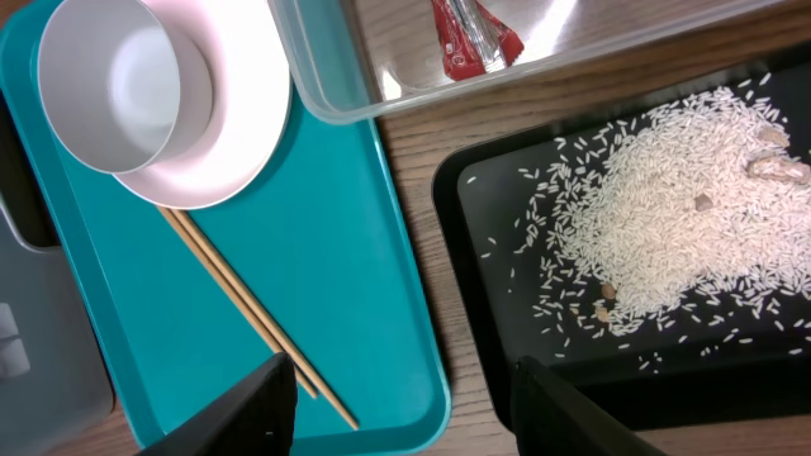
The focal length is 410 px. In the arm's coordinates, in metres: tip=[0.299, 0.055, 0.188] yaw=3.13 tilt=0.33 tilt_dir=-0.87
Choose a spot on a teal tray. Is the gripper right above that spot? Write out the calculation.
Teal tray: pixel (308, 233)
Where the gripper would land: (466, 227)
Offset right in the image ≈ -0.118 m
Offset up in the image ≈ -0.010 m
Image right, in the arm's axes = (cos(yaw), sin(yaw)) = (cos(3.13), sin(3.13)) = (-1.000, 0.012)
Image up, in the arm's axes = (-sin(yaw), cos(yaw)) = (-0.012, -1.000)
Move = offset right × image right + offset up × image up = -0.118 × (-1.000, 0.012) + (-0.010) × (-0.012, -1.000) = (0.118, 0.009) m
New position = tip + move = (0.299, 0.055) + (0.118, 0.009) = (0.417, 0.064) m
Distance to move = √(0.118² + 0.009²) = 0.118 m
Lined up (within 0.02 m)? 0.118 ≥ 0.02, so no
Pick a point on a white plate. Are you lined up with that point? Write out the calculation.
White plate: pixel (186, 183)
Where the gripper would land: (466, 227)
Offset right in the image ≈ -0.216 m
Offset up in the image ≈ 0.026 m
Image right, in the arm's axes = (cos(yaw), sin(yaw)) = (cos(3.13), sin(3.13)) = (-1.000, 0.012)
Image up, in the arm's axes = (-sin(yaw), cos(yaw)) = (-0.012, -1.000)
Move = offset right × image right + offset up × image up = -0.216 × (-1.000, 0.012) + 0.026 × (-0.012, -1.000) = (0.216, -0.029) m
New position = tip + move = (0.299, 0.055) + (0.216, -0.029) = (0.515, 0.026) m
Distance to move = √(0.216² + (-0.029)²) = 0.218 m
Lined up (within 0.02 m)? 0.218 ≥ 0.02, so no
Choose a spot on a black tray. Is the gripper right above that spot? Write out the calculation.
Black tray: pixel (741, 384)
Where the gripper would land: (466, 227)
Offset right in the image ≈ 0.172 m
Offset up in the image ≈ -0.089 m
Image right, in the arm's axes = (cos(yaw), sin(yaw)) = (cos(3.13), sin(3.13)) = (-1.000, 0.012)
Image up, in the arm's axes = (-sin(yaw), cos(yaw)) = (-0.012, -1.000)
Move = offset right × image right + offset up × image up = 0.172 × (-1.000, 0.012) + (-0.089) × (-0.012, -1.000) = (-0.171, 0.091) m
New position = tip + move = (0.299, 0.055) + (-0.171, 0.091) = (0.128, 0.146) m
Distance to move = √((-0.171)² + 0.091²) = 0.194 m
Lined up (within 0.02 m)? 0.194 ≥ 0.02, so no
